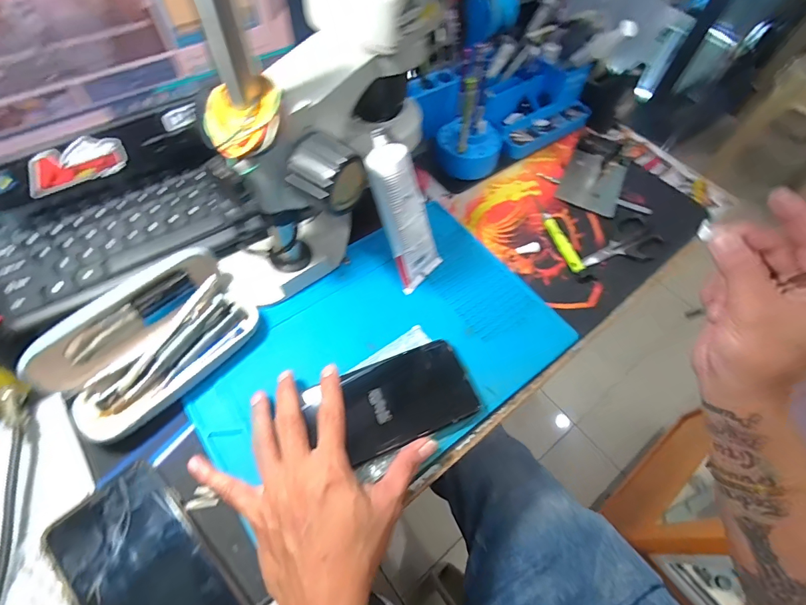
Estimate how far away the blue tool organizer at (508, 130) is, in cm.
54.5
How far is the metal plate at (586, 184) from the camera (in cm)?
53.1
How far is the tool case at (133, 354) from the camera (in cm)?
34.9
